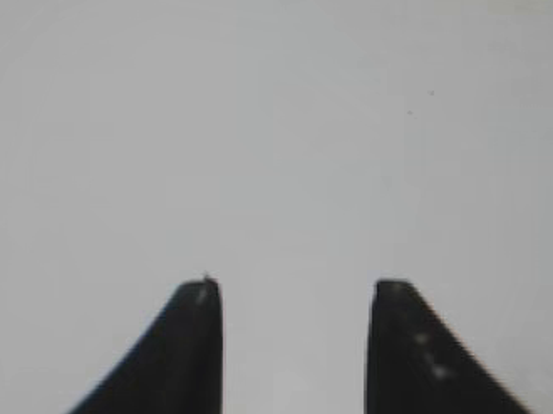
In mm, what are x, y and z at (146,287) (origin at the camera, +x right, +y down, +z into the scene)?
(-55, 34, 357)

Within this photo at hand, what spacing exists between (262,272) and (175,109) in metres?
0.102

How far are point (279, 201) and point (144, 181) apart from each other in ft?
0.214

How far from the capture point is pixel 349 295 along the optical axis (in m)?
0.343

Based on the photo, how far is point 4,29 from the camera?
45.0 centimetres

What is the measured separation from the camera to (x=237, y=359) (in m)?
0.336

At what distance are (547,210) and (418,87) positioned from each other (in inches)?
3.36

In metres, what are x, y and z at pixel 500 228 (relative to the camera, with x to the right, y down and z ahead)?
(0.094, 0.009, 0.351)

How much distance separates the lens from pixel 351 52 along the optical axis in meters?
0.413

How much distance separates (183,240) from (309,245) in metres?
0.056

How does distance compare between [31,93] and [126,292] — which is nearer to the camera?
[126,292]

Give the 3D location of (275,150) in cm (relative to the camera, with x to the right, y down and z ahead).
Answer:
(0.0, -2.7, 38.6)

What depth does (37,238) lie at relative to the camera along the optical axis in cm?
37.6

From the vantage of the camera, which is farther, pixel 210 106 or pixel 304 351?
pixel 210 106

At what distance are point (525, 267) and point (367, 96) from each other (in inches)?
4.36

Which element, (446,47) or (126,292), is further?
(446,47)

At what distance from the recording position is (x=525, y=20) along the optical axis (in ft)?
1.349

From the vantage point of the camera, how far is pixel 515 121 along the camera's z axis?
0.379m

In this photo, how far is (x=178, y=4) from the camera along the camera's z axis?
0.447m

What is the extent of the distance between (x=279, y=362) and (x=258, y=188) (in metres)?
0.082

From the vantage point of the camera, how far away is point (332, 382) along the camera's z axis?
32.7 centimetres
